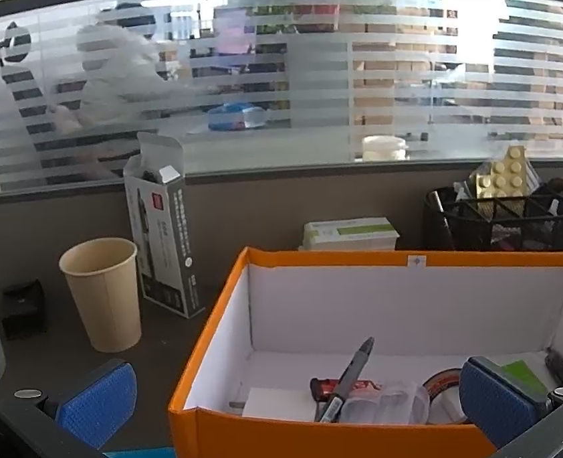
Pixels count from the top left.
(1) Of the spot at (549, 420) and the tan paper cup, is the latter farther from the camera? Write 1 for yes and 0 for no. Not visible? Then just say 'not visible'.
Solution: 1
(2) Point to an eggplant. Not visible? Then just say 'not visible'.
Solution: not visible
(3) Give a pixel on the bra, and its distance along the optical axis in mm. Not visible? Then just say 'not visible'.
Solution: not visible
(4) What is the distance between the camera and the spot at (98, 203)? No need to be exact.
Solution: I'd say 517 mm.
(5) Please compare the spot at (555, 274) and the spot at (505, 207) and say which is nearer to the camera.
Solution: The spot at (555, 274) is closer to the camera.
